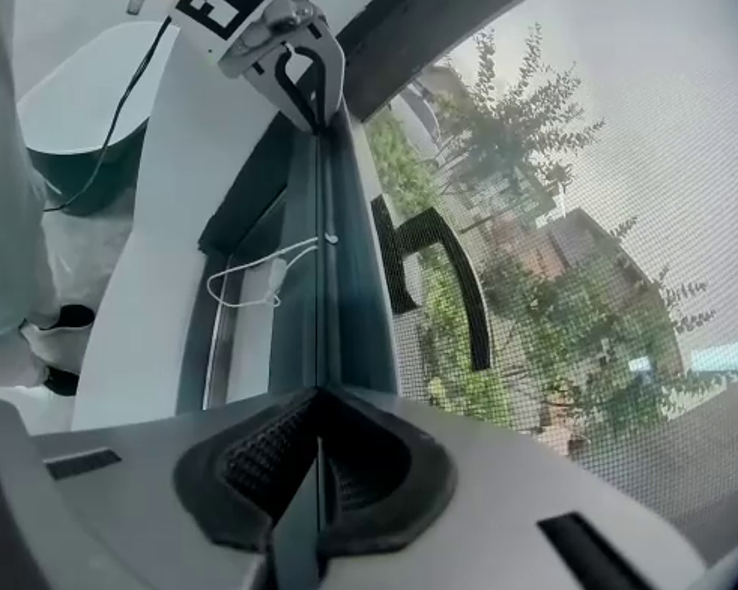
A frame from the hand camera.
camera-to-spot at (224, 87) distance: 0.264 meters
camera-to-spot at (362, 201) distance: 0.150 meters
camera-to-spot at (131, 326) distance: 0.428 meters
camera-to-spot at (259, 75) distance: 0.140 meters
camera-to-spot at (308, 216) distance: 0.154 meters
camera-to-spot at (356, 90) distance: 0.303 meters
distance the spot at (362, 201) to the spot at (209, 359): 0.680 meters
